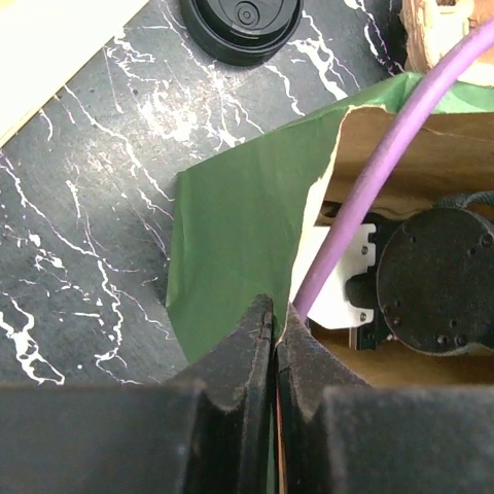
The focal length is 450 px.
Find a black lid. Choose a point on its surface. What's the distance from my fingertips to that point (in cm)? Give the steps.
Where the fingertips would meet: pixel (273, 304), depth ~ 14.9 cm
Black lid: pixel (241, 30), depth ~ 30.8 cm
Ahead = object depth - fingertip depth = 30.8 - 14.9 = 15.9 cm
Right of the fingertips ~ -2.5 cm
Down from the fingertips ~ -17.1 cm
Total distance = sqrt(ahead**2 + right**2 + down**2) = sqrt(15.9**2 + (-2.5)**2 + (-17.1)**2) = 23.5 cm
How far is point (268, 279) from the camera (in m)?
0.14
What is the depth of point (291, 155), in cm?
13.8
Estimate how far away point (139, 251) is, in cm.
34.3
